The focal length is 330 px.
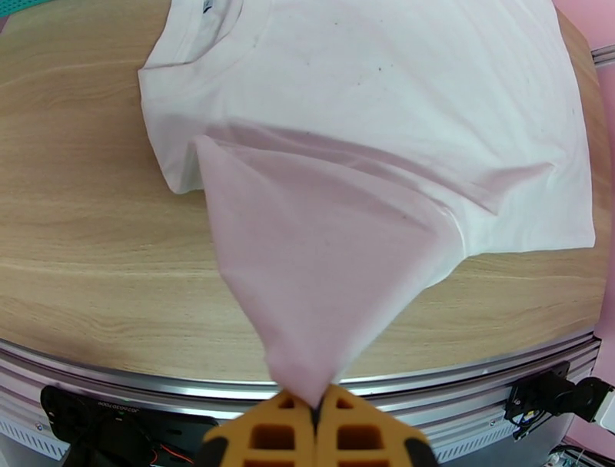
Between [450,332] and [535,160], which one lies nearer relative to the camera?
[450,332]

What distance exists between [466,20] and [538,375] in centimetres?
53.8

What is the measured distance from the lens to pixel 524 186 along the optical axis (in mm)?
340

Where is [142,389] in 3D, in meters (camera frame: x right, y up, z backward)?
(-0.155, -0.137, -0.239)

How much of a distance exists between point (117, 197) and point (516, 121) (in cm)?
45.3

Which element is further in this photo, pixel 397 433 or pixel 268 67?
pixel 268 67

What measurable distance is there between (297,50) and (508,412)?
1.792 ft

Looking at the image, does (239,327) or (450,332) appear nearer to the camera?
(239,327)

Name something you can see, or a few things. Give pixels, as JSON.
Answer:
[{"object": "cloth", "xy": [322, 261]}]

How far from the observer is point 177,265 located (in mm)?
241

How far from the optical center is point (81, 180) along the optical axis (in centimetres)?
21.1

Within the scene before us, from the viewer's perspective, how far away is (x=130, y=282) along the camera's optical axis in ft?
0.755

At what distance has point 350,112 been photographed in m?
0.270

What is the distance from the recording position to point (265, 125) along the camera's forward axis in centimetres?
25.1

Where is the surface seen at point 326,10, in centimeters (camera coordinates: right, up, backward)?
(1.4, 22.5, -25.5)

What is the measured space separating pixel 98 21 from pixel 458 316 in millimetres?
488

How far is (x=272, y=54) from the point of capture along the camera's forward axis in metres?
0.247

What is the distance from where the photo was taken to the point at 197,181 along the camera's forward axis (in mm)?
240
